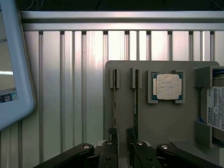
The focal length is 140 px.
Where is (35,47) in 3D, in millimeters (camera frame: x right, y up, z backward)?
(-141, 70, -252)

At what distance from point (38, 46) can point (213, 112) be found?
31.6 cm

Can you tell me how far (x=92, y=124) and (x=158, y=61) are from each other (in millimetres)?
164

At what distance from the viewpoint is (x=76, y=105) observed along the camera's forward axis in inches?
9.94

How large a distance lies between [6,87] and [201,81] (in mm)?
319

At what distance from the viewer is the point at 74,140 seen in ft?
0.83

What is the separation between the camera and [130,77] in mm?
241

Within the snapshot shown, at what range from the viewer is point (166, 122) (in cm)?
24.5

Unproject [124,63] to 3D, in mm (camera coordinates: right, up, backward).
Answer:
(24, 40, -247)

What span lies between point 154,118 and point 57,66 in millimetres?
198

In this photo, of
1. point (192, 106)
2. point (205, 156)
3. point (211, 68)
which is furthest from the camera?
point (192, 106)

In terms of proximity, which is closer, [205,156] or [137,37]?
[205,156]

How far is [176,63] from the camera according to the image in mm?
247

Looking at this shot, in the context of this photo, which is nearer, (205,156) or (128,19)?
(205,156)

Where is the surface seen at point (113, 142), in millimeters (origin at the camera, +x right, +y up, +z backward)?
(2, -45, -107)

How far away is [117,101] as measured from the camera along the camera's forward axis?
9.65 inches

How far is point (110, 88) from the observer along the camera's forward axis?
248 mm

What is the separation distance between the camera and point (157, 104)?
24.5 cm

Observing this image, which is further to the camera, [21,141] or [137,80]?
[21,141]

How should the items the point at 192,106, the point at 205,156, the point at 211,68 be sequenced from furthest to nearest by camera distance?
the point at 192,106
the point at 211,68
the point at 205,156

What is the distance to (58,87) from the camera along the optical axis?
25.2 cm

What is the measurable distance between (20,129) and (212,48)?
390 millimetres

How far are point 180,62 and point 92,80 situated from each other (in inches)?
6.39
